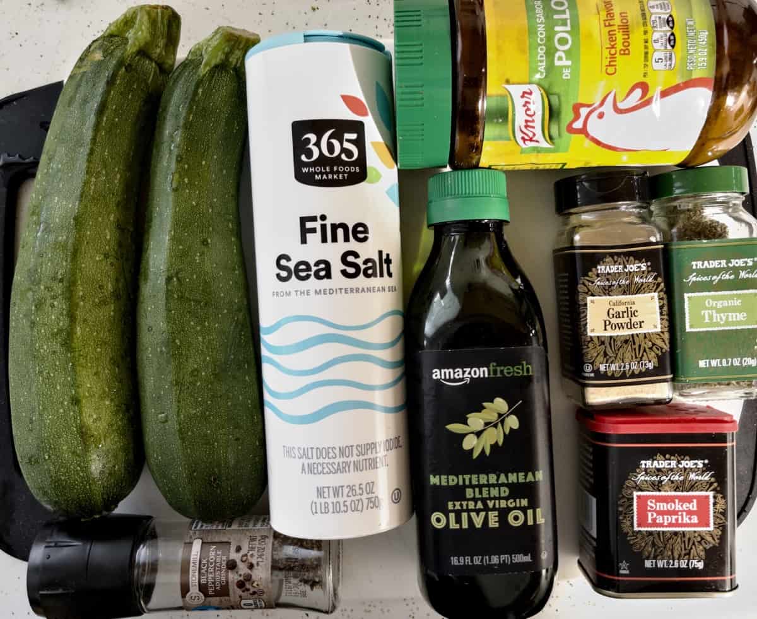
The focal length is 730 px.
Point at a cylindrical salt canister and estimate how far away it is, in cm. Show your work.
Pixel: (328, 284)
Edges: (317, 35), (340, 534)
Size in pixels = sqrt((340 - 317)**2 + (534 - 35)**2) = 500 px
Actual size ~ 20.5 cm
Depth = focal length * actual size / size in pixels = 730 * 20.5 / 500 = 29.9 cm
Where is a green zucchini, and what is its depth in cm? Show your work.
Pixel: (88, 274)
Edges: (61, 513), (129, 10)
Size in pixels = sqrt((129 - 61)**2 + (513 - 10)**2) = 508 px
Actual size ~ 22.4 cm
Depth = focal length * actual size / size in pixels = 730 * 22.4 / 508 = 32.2 cm
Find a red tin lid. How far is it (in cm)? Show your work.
Pixel: (659, 421)
Edges: (578, 419), (735, 419)
Size in pixels = 735 - 578 = 157 px
Actual size ~ 6.9 cm
Depth = focal length * actual size / size in pixels = 730 * 6.9 / 157 = 32.1 cm
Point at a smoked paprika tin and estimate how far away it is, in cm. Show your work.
Pixel: (657, 501)
Edges: (655, 406), (662, 595)
Size in pixels = sqrt((662 - 655)**2 + (595 - 406)**2) = 189 px
Actual size ~ 8.3 cm
Depth = focal length * actual size / size in pixels = 730 * 8.3 / 189 = 32.1 cm
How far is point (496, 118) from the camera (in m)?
0.306
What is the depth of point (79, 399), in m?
0.314
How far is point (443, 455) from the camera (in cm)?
30.4
